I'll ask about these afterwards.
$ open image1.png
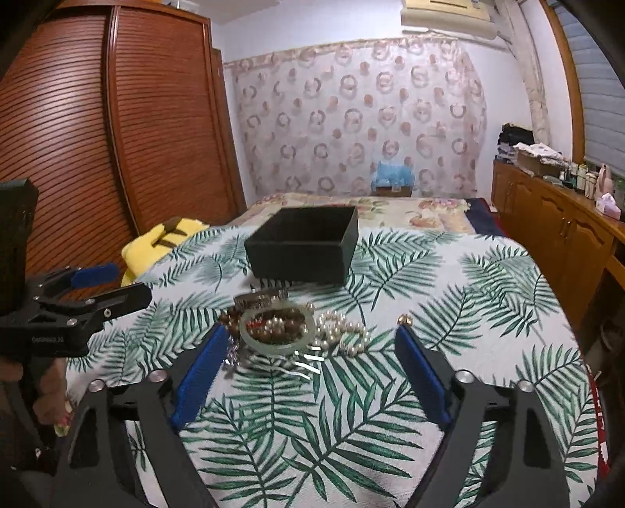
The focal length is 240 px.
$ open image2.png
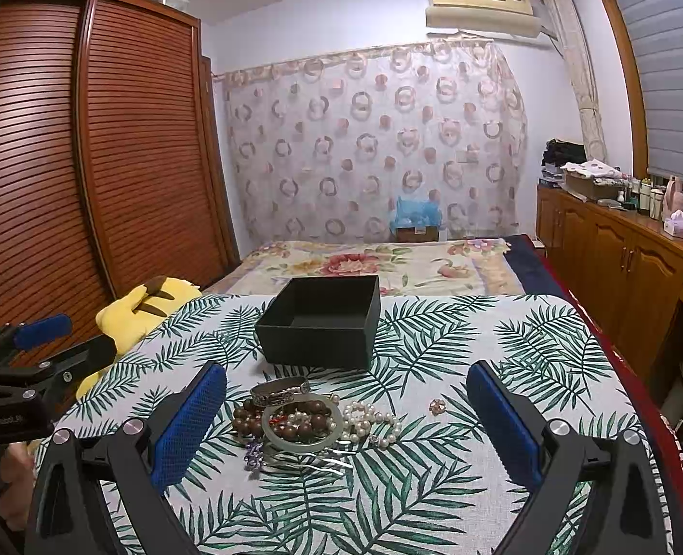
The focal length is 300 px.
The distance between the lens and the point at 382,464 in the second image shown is 8.2 inches.
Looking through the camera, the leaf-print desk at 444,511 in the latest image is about 6.2 inches away.
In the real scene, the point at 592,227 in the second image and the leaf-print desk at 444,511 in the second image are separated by 67.5 inches, point to point.
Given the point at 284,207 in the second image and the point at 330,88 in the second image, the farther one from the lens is the point at 284,207 in the second image.
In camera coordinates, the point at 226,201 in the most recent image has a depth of 88.8 inches.
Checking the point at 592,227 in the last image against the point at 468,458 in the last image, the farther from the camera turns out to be the point at 592,227 in the last image.
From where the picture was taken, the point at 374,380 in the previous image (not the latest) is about 7.0 inches away.
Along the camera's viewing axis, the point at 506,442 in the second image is 2.8 inches out.
